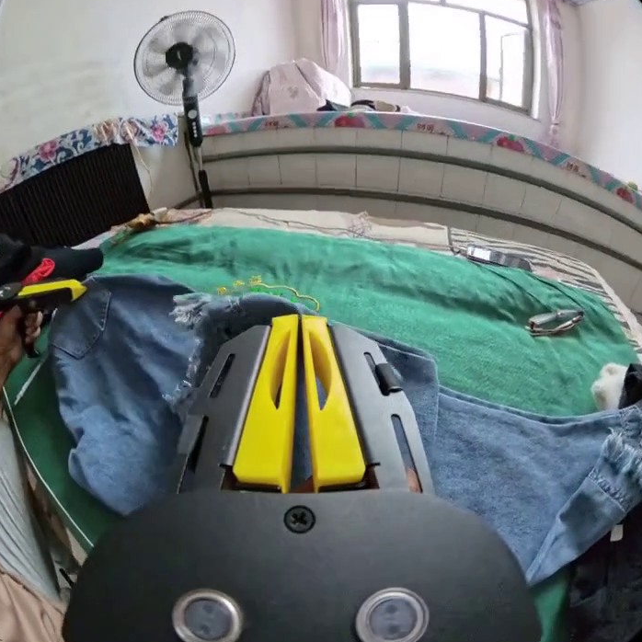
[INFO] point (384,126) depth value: 115.7 cm.
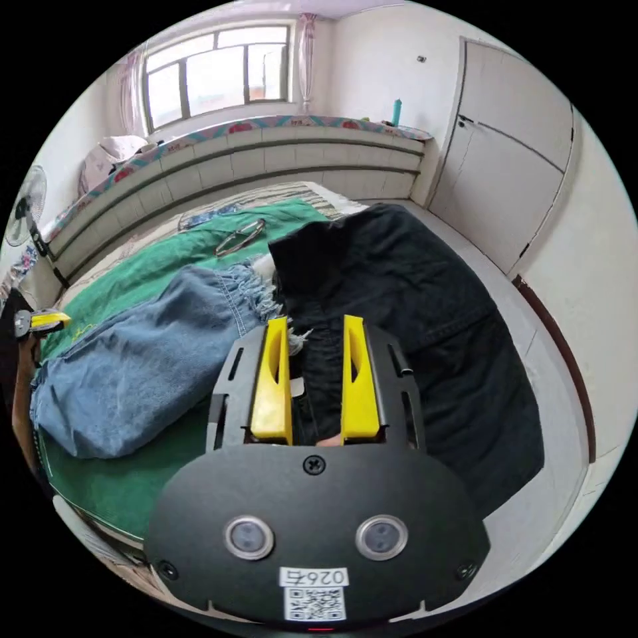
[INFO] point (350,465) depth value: 4.4 cm.
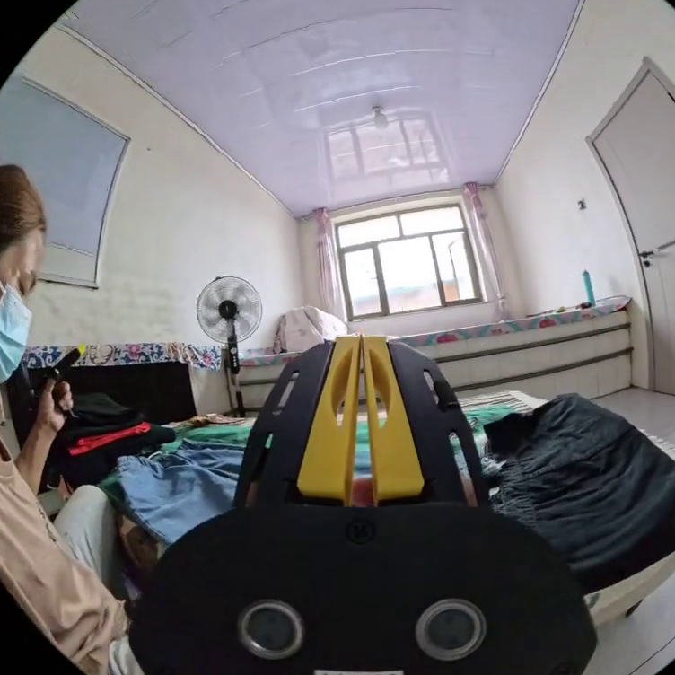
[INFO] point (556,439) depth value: 42.8 cm.
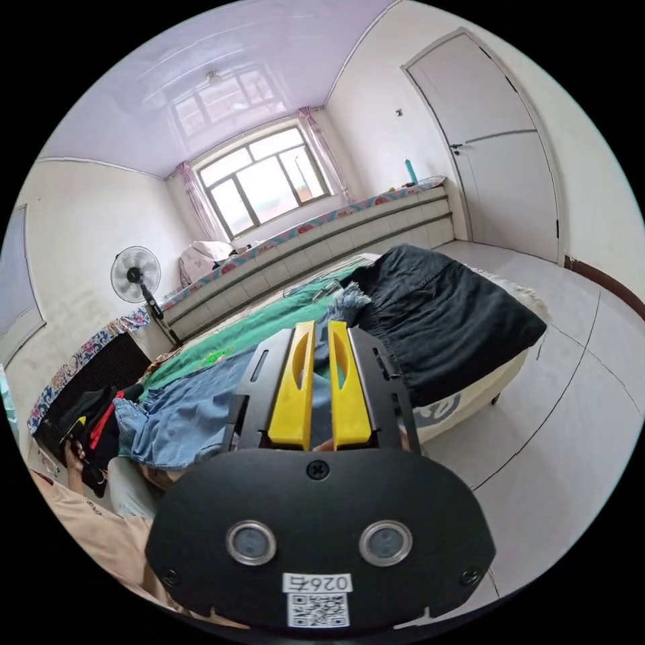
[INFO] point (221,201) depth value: 327.2 cm.
